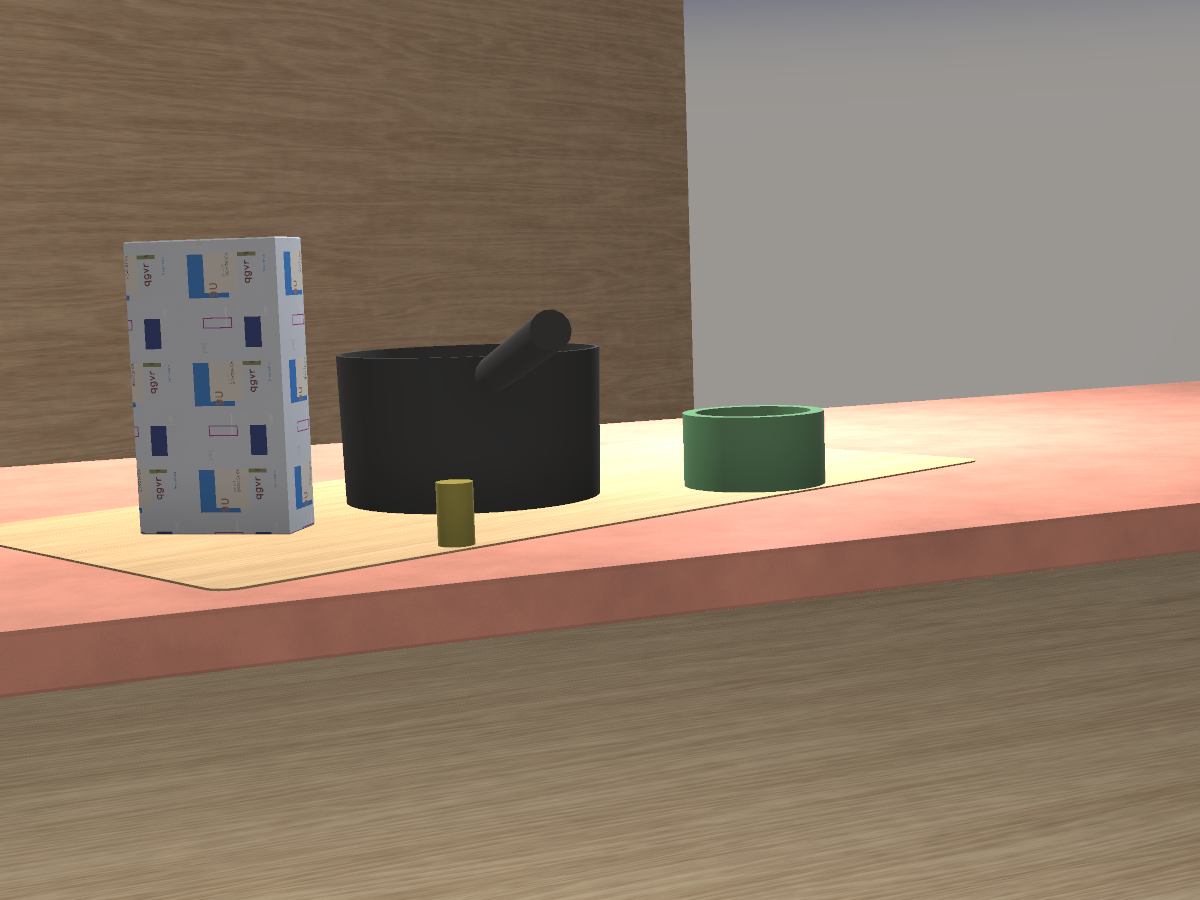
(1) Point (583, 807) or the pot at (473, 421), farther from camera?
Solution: Point (583, 807)
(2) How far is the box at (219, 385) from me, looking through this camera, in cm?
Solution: 100.7cm
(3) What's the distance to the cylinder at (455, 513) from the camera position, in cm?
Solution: 94.1cm
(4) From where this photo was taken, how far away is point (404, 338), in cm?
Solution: 534.7cm
